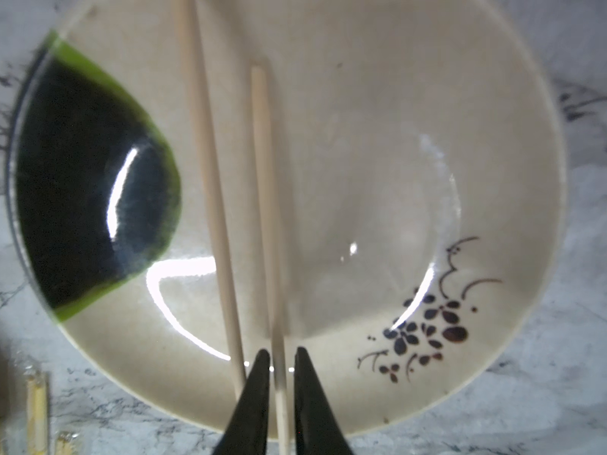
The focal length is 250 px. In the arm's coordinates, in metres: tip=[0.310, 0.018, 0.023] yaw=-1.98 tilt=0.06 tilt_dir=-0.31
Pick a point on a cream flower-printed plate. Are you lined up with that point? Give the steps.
Cream flower-printed plate: at (419, 138)
Where the gripper would land: (284, 343)
Offset right in the image ≈ 0.038 m
Offset up in the image ≈ 0.076 m
Image right, in the arm's axes = (cos(yaw), sin(yaw)) = (cos(-1.98), sin(-1.98)) = (-0.398, -0.917)
Image up, in the arm's axes = (-sin(yaw), cos(yaw)) = (0.917, -0.398)
Move = offset right × image right + offset up × image up = 0.038 × (-0.398, -0.917) + 0.076 × (0.917, -0.398) = (0.055, -0.065) m
Target = tip + move = (0.310, 0.018) + (0.055, -0.065) = (0.365, -0.047) m
Length of the move = √(0.055² + (-0.065)²) = 0.085 m
Lined up (within 0.02 m)? 0.085 ≥ 0.02, so no
